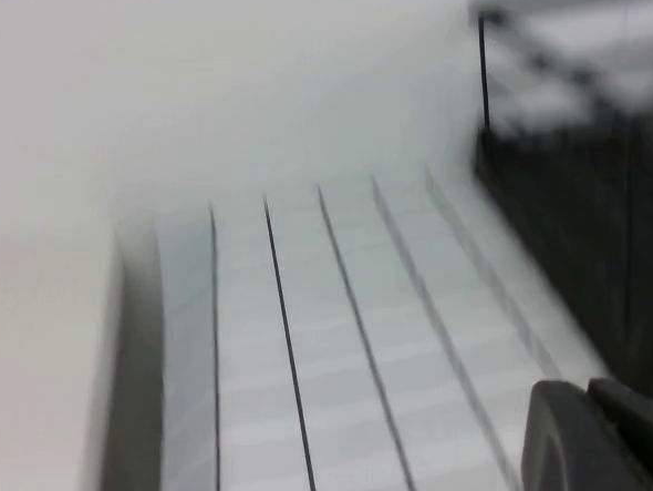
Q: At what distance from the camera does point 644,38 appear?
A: 24.1 inches
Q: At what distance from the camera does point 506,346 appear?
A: 16.6 inches
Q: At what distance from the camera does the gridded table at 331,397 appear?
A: 15.8 inches
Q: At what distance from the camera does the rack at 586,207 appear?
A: 20.3 inches
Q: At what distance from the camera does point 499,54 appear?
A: 23.8 inches
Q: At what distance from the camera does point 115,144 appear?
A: 23.2 inches
